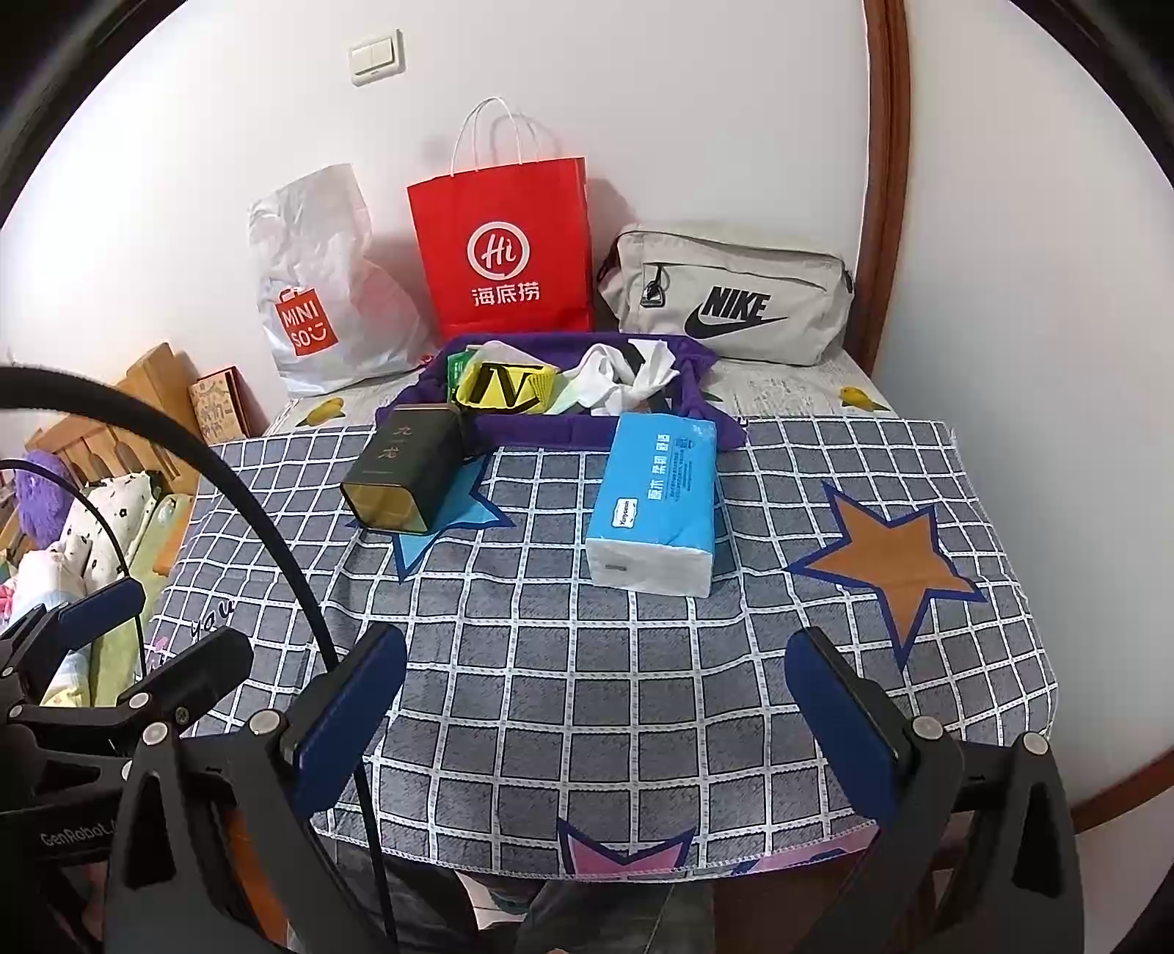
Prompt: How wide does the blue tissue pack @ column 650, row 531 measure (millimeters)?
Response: Roughly 83 mm.

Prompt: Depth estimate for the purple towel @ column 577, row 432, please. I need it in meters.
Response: It's 0.443 m away.

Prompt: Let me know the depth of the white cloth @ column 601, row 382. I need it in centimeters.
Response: That's 44.3 cm.

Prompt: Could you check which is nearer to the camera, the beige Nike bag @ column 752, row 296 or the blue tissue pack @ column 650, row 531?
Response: The blue tissue pack is the nearer one.

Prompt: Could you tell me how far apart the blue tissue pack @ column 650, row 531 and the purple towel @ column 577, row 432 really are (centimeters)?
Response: They're about 17.7 cm apart.

